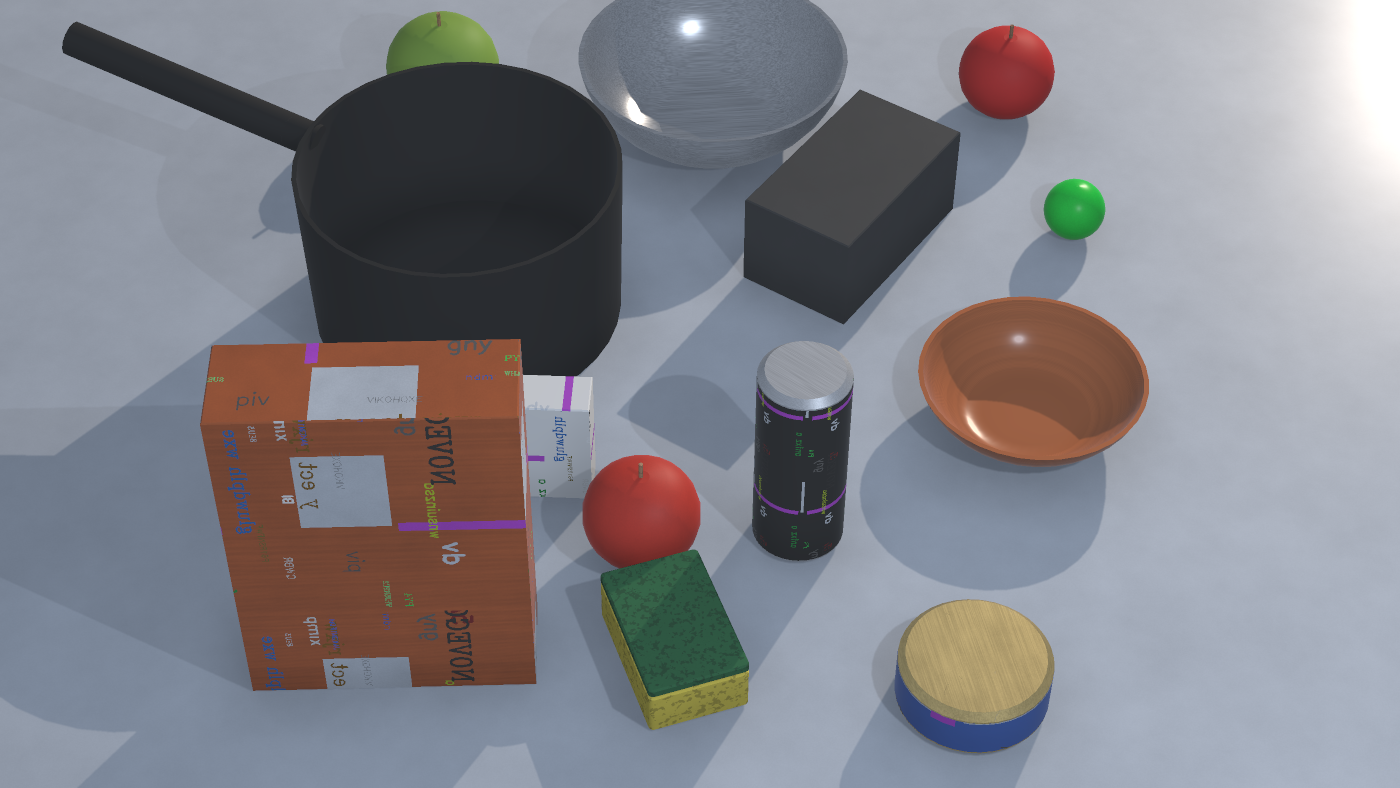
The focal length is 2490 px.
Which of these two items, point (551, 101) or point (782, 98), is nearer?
point (551, 101)

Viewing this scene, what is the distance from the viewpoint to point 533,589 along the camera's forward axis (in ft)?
4.474

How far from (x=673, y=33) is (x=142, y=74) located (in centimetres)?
38.7

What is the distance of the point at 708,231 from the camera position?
1640mm

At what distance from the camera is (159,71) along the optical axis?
5.062ft

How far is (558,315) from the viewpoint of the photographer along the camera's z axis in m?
1.494

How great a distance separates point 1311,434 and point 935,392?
0.230m

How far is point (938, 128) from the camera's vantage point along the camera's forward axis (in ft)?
5.283

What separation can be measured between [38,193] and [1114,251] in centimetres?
71.3

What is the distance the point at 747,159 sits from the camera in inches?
64.46

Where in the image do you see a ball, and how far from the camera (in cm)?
(1074,209), 160.7 cm

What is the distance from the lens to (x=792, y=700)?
1371 mm

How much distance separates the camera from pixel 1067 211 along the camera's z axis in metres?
1.609

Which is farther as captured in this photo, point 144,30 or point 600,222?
point 144,30

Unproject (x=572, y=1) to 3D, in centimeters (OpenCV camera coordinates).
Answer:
(-9.3, -28.5, 181.3)

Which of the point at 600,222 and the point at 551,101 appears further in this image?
the point at 551,101

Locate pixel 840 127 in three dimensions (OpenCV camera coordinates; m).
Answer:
(0.091, -0.172, 1.610)

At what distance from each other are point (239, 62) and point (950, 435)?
0.597 meters

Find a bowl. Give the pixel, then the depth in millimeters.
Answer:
[1033, 380], 1540 millimeters
